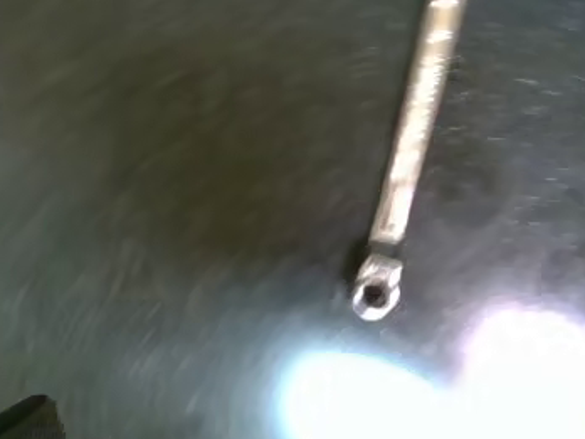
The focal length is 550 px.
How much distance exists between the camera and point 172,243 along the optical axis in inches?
9.97

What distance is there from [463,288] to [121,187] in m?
0.163

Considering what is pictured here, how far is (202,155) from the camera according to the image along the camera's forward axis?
254mm

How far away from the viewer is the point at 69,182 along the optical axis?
25.9 cm

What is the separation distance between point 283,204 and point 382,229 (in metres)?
0.046

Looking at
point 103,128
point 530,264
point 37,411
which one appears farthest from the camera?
point 103,128

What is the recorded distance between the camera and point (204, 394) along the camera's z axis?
0.817 ft

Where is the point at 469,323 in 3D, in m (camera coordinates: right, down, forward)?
(0.079, 0.047, 0.239)

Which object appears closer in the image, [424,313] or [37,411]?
[37,411]

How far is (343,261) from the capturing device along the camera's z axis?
246mm

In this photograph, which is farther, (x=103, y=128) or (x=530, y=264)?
(x=103, y=128)

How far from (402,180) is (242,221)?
74 mm

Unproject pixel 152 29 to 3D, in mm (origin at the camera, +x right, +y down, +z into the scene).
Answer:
(-65, -89, 258)

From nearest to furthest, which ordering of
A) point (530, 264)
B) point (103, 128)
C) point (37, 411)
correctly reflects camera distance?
point (37, 411)
point (530, 264)
point (103, 128)

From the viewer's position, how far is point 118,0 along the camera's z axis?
26.0 cm

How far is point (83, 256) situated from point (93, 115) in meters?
0.066

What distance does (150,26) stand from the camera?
0.847 feet

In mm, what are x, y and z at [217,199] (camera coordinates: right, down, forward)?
(-34, -9, 252)

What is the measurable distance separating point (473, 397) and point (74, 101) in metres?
0.228

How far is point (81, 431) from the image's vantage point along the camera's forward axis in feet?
0.832

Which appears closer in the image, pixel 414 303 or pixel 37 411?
pixel 37 411

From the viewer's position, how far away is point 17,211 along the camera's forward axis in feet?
0.856

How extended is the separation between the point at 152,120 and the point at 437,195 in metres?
0.136
